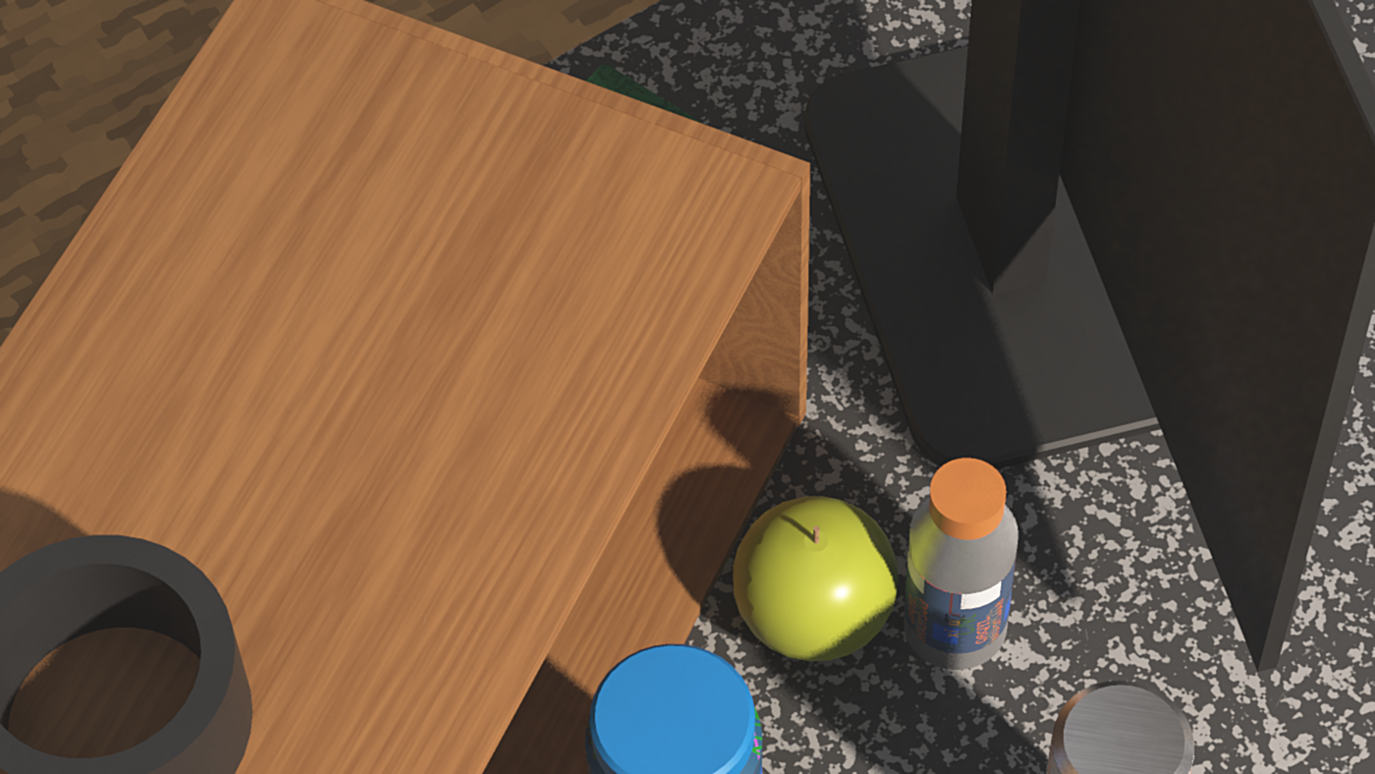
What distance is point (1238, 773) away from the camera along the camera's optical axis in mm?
1416

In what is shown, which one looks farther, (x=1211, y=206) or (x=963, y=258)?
(x=963, y=258)

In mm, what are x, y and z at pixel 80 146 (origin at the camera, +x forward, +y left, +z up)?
(2399, 424, 168)

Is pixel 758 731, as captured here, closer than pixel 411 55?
Yes

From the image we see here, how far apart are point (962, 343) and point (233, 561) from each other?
1.291ft

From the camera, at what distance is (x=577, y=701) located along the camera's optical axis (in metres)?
1.43

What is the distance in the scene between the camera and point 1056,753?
127.8 centimetres

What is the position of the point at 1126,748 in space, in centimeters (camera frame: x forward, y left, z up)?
(127.5, -16.3, -13.4)

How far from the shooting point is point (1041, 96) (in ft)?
4.63

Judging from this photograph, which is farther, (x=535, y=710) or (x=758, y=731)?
(x=535, y=710)

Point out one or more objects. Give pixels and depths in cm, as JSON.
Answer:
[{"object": "monitor", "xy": [1179, 230], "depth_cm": 130.6}]

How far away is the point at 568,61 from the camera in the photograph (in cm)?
161.8

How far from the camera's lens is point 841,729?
1430 mm

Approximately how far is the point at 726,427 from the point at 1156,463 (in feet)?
0.62

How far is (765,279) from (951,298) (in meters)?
0.14

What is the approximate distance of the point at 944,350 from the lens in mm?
1516

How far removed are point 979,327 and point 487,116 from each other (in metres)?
0.27

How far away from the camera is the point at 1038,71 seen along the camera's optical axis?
1.40 m
